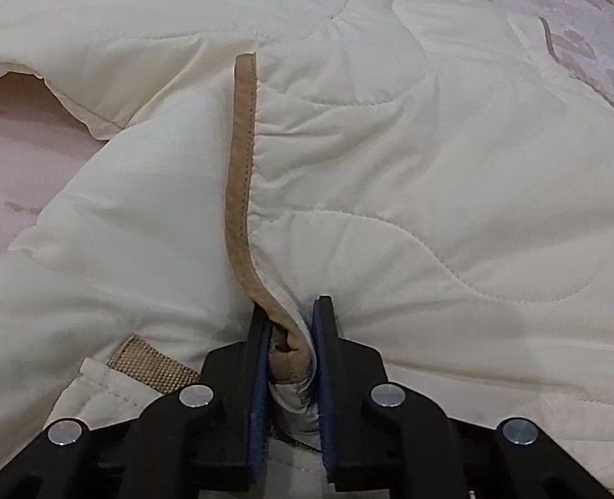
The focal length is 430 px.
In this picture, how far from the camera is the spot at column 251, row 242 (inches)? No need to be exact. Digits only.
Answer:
5
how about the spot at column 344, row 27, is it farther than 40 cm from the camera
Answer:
no
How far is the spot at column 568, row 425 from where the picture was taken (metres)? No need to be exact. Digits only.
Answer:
0.10
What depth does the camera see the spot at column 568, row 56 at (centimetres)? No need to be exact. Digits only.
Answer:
33
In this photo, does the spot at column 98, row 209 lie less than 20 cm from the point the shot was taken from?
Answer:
yes
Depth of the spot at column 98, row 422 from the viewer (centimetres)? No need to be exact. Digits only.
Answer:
8
